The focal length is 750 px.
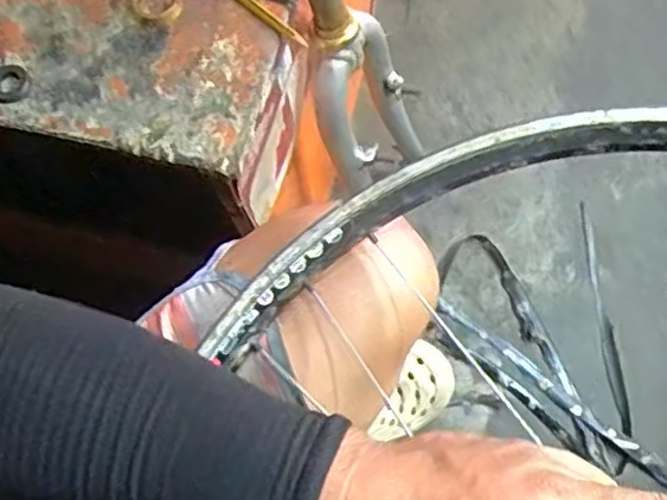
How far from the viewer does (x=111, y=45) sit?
1.893 feet

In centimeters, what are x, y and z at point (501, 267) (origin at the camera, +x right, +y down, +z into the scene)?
(22.3, 2.2, 98.9)

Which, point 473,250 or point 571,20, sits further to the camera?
point 571,20

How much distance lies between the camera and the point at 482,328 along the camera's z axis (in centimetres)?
97.1

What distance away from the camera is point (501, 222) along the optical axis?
100.9cm

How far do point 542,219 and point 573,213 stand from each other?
0.155 ft

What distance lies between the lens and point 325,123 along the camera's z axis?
72.7 centimetres

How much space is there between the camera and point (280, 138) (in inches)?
26.06

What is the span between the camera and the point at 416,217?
1.019m

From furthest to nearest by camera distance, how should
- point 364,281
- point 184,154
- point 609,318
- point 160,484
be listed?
1. point 609,318
2. point 184,154
3. point 364,281
4. point 160,484

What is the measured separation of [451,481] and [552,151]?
197 millimetres

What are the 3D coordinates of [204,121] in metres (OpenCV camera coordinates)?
(-0.095, -0.095, 0.556)

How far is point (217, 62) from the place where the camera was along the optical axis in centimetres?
57.0

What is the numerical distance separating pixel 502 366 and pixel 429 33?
1.722ft

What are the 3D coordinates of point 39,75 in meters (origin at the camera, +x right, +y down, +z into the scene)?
(-0.223, -0.133, 0.577)

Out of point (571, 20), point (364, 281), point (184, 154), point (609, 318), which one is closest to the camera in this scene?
point (364, 281)

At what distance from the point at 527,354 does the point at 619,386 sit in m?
0.118

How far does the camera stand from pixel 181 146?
551 millimetres

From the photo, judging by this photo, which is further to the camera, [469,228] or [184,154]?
[469,228]

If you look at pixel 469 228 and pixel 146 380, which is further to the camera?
pixel 469 228

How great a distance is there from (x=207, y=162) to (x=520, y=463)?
318 mm

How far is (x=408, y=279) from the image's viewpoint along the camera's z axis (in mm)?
466

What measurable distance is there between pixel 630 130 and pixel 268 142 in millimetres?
319
